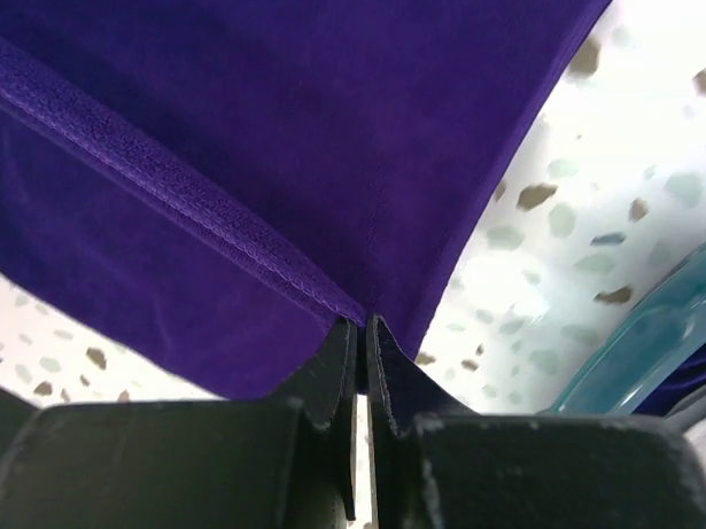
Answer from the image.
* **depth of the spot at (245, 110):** 20.1 cm.
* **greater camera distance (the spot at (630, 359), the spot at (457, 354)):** The spot at (457, 354).
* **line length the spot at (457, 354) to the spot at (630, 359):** 11.3 cm.
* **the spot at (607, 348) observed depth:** 18.9 cm.
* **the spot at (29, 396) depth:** 37.6 cm.
